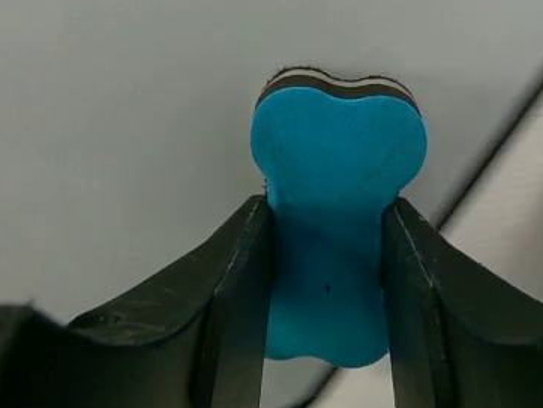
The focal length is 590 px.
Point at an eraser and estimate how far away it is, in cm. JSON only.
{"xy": [333, 206], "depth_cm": 13.8}
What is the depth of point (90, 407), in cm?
4.5
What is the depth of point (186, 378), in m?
0.061
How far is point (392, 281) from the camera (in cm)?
11.7
